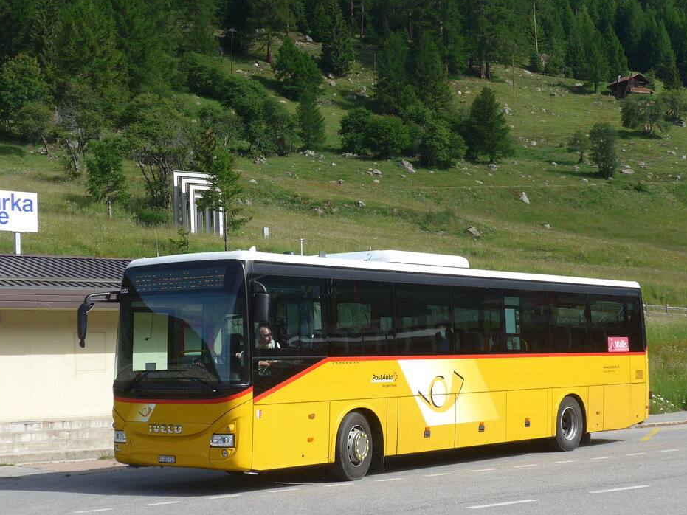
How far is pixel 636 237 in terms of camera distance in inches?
2916

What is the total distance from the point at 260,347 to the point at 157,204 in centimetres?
4249

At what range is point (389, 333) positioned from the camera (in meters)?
13.7

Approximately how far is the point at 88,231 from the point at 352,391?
103 feet

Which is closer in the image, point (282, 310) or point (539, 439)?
point (282, 310)

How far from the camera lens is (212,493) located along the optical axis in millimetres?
12122

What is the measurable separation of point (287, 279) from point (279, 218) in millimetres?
48710

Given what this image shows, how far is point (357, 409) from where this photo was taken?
1319 centimetres

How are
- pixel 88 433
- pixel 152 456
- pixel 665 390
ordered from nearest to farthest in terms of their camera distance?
pixel 152 456
pixel 88 433
pixel 665 390

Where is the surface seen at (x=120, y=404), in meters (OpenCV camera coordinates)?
(-2.96, 1.96, 12.40)

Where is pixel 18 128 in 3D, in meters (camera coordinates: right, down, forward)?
(-25.74, -10.21, 74.40)

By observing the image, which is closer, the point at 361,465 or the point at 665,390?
the point at 361,465

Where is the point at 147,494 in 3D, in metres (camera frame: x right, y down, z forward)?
(-2.54, 3.07, 12.05)

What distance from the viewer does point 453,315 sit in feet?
48.6

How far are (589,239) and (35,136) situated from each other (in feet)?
143

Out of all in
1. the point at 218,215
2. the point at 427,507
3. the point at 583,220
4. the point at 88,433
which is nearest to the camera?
the point at 427,507

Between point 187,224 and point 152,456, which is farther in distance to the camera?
point 187,224

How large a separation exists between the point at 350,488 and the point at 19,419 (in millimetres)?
9979

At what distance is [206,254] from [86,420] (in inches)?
297

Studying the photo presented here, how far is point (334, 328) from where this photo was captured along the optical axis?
42.3 ft

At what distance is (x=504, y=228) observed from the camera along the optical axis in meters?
69.0

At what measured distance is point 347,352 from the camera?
13.0 metres

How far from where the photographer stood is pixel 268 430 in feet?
38.6
